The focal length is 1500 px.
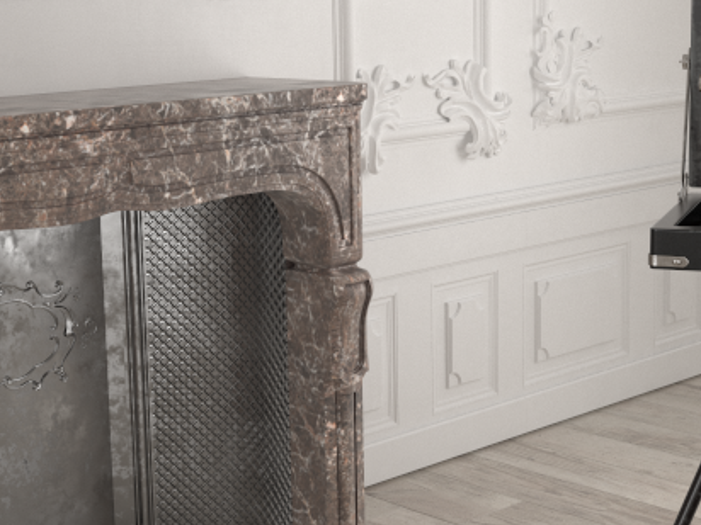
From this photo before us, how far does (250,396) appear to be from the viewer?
12.8ft

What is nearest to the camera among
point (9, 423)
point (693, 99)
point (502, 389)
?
point (693, 99)

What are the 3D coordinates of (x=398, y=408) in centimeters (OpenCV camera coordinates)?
(14, 44, 454)

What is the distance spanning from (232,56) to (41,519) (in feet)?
4.25

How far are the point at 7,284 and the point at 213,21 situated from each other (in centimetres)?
87

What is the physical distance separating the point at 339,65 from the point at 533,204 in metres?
0.96

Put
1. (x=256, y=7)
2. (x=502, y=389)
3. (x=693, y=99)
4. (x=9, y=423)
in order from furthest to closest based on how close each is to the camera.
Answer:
(x=502, y=389) → (x=256, y=7) → (x=9, y=423) → (x=693, y=99)

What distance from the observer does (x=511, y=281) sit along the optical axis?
4.84 metres

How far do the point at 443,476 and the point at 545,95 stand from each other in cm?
125

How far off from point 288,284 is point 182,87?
1.82ft

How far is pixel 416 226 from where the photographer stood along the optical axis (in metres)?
4.47

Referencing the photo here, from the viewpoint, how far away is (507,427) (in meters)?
4.90

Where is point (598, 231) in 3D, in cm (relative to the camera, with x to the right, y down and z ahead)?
(83, -10, 511)

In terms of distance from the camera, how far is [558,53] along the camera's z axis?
4.86 meters

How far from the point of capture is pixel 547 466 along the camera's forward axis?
4.66 m

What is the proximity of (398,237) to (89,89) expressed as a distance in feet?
3.83

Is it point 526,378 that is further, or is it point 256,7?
point 526,378

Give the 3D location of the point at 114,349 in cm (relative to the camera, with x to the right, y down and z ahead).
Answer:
(-62, 23, 390)

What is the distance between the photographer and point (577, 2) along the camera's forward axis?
4.93m

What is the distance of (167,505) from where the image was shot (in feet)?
13.1

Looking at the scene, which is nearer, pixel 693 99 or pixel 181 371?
pixel 693 99

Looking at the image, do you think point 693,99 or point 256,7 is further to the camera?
point 256,7

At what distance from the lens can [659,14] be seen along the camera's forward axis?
5.25m
